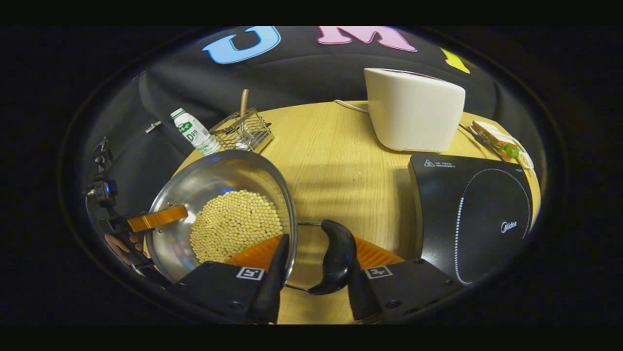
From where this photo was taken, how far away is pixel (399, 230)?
0.145 m
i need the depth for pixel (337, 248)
0.101 m
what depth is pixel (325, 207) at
0.193 m
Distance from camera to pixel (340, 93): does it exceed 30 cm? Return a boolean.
true
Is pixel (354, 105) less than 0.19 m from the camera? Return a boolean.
false
